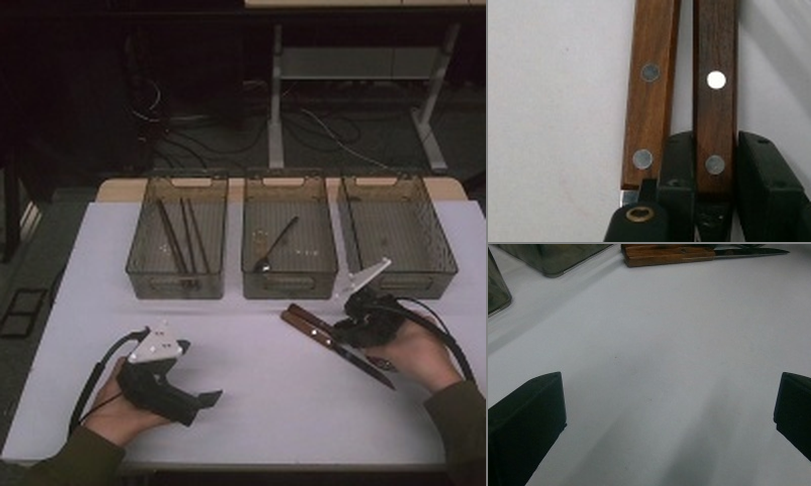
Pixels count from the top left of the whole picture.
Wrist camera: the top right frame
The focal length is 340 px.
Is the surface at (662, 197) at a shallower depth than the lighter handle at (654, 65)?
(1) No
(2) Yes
(2)

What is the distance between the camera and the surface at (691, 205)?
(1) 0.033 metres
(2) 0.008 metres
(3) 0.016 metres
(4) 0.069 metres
(4)

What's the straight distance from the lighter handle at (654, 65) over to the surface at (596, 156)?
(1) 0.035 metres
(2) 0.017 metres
(1)

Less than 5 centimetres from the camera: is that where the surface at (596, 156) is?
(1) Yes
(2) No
(2)

